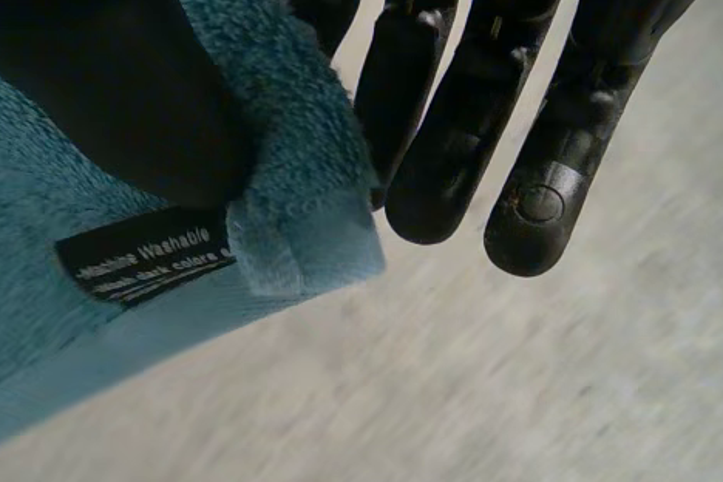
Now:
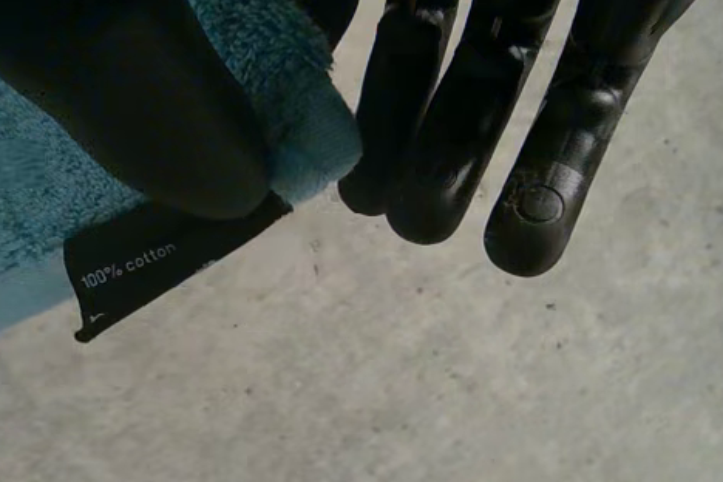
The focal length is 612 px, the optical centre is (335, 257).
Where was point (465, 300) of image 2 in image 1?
[498, 397]
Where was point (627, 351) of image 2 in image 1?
[674, 424]
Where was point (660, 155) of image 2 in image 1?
[663, 217]
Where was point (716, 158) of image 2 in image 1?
[717, 212]
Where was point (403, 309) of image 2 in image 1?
[436, 417]
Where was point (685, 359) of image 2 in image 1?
out of view
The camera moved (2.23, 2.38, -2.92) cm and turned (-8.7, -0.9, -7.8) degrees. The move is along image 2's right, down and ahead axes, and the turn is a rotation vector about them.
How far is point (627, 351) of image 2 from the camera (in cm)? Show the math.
In image 1: (674, 424)
Lens distortion: small
Without the rotation = (674, 424) rotated by (8.7, 0.9, 7.8) degrees = (656, 372)
Shift in x = 656 - 627 = 29 px
Pixels from centre = 656 - 335 = 321 px
Depth = (focal length * move right - pixels from centre * move ahead) / shift = (612 * 2.23 - 321 * (-2.92)) / 29 = (1364.76 - (-937.32)) / 29 = 2302.08 / 29 = 79.4 cm
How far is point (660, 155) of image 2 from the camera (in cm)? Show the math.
In image 1: (663, 217)
Lens distortion: small
Without the rotation = (663, 217) rotated by (8.7, 0.9, 7.8) degrees = (690, 169)
Shift in x = 690 - 660 = 30 px
Pixels from centre = 690 - 335 = 355 px
Depth = (focal length * move right - pixels from centre * move ahead) / shift = (612 * 2.23 - 355 * (-2.92)) / 30 = (1364.76 - (-1036.6)) / 30 = 2401.36 / 30 = 80.0 cm
